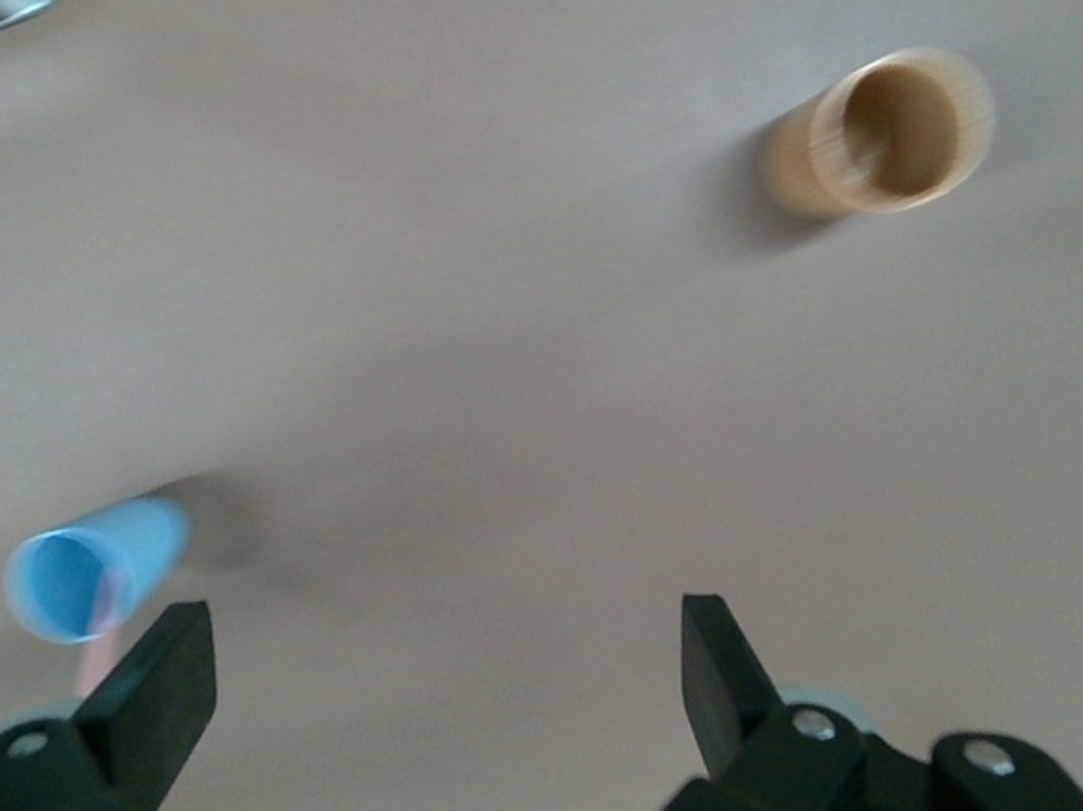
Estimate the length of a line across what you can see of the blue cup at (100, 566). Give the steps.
Real size ≈ 7.2 cm
Opposite edges: (79, 523), (126, 616)
Size in the image = sqrt((126 - 79)^2 + (616 - 523)^2) = 104 px
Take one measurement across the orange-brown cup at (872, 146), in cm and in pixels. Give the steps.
Real size ≈ 15.7 cm
Opposite edges: (771, 197), (988, 88)
Size in the image = sqrt((988 - 771)^2 + (197 - 88)^2) = 243 px
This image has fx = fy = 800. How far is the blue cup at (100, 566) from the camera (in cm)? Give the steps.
Distance = focal length * real size / size in the image = 800 * 7.2 / 104 = 55.4 cm
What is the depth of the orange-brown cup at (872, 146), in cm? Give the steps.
Distance = focal length * real size / size in the image = 800 * 15.7 / 243 = 51.7 cm
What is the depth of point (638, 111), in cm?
55.1
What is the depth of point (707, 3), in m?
0.54
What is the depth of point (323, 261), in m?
0.59
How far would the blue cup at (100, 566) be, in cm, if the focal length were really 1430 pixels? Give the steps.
Distance = focal length * real size / size in the image = 1430 * 7.2 / 104 = 99.0 cm
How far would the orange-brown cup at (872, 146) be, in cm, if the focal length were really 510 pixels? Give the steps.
Distance = focal length * real size / size in the image = 510 * 15.7 / 243 = 33.0 cm
